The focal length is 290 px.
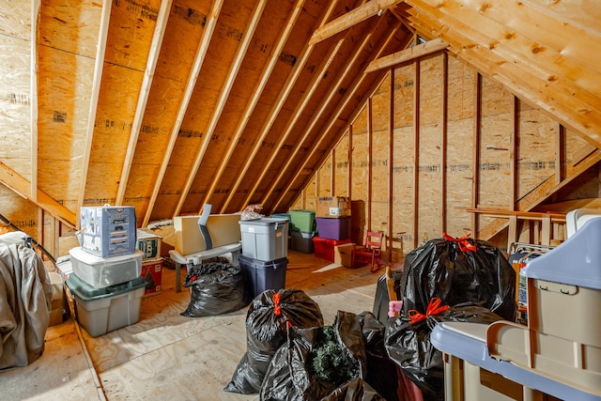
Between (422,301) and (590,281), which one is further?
(422,301)

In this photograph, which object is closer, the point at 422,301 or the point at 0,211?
the point at 422,301

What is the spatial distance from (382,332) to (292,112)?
11.3 feet

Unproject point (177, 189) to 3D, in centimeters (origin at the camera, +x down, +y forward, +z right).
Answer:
(-17, 421, -182)

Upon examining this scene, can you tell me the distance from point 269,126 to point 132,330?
283 centimetres

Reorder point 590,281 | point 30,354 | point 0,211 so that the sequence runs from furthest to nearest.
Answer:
point 0,211 > point 30,354 > point 590,281

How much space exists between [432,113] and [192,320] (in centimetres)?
400

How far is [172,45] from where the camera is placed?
111 inches

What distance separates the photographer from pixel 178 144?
143 inches

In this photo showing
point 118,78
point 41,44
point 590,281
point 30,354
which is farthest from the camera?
point 118,78

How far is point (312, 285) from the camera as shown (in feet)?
11.9

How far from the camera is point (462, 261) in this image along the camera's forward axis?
1575mm

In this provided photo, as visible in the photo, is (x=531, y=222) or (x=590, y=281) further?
(x=531, y=222)

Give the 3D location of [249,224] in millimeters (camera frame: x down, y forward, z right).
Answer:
(266, 3119, -559)

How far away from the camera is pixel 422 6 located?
2320mm

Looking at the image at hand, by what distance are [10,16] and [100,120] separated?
3.26 ft

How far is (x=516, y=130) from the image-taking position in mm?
3426

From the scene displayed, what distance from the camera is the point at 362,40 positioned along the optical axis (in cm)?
393

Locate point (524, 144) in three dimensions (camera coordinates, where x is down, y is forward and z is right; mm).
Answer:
(-672, 3410, 2672)

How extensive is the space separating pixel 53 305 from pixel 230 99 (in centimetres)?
275

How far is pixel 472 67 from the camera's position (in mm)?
3643

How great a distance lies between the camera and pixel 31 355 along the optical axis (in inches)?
79.0

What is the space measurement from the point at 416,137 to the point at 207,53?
3023 mm
